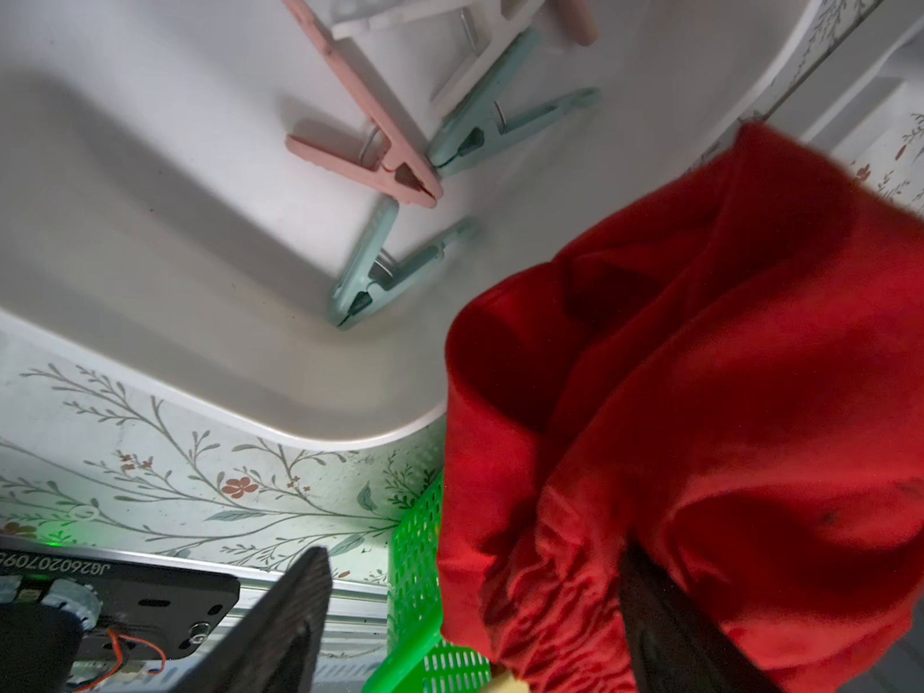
The lateral shift required before the jaws line up with the white tub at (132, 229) is 5 in to the left.
The fingertips will meet the green basket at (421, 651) after a gripper-frame move of 1 in to the left, 4 in down and 2 in forward.
The axial distance from the jaws to the white tub is 3 in.
